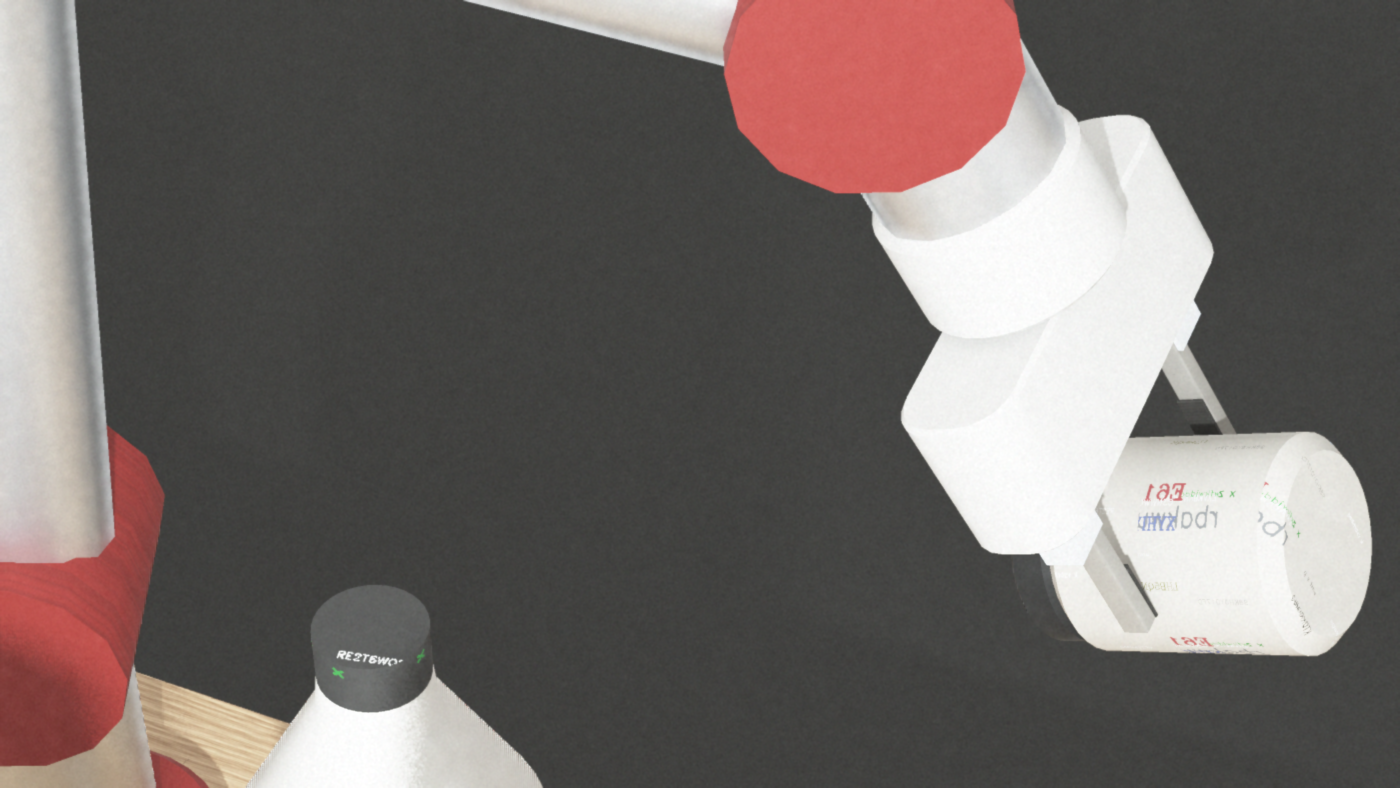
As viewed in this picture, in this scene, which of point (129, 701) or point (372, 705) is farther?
point (129, 701)

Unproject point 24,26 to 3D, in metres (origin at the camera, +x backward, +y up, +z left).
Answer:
(-0.709, 0.100, 0.183)

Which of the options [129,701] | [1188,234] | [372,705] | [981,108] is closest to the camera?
[372,705]

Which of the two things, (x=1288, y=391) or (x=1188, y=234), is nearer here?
(x=1188, y=234)

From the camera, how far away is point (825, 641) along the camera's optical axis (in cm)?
194.5

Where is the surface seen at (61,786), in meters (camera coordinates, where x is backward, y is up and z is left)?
(-0.893, -0.134, 0.218)

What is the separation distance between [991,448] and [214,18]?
6.420ft

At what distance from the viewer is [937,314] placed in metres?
0.789

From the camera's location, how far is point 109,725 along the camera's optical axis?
85.4 centimetres

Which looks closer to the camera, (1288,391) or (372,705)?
(372,705)

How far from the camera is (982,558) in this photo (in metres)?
2.016

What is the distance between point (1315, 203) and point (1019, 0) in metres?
0.419

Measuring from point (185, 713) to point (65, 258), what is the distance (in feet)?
1.106

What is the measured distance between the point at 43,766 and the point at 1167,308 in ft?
1.329

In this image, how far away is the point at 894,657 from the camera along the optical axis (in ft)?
6.342

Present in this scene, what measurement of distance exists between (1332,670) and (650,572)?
1.685ft

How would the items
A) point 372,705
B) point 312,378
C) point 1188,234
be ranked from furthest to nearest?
point 312,378 > point 1188,234 > point 372,705

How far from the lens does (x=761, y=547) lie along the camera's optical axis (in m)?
2.022

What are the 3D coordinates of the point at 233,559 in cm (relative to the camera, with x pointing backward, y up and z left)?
(-200.4, -12.7, 35.7)

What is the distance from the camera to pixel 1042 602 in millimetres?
878

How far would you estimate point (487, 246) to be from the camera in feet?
7.591

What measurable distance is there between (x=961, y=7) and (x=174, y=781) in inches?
18.22

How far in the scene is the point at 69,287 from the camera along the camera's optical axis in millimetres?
774
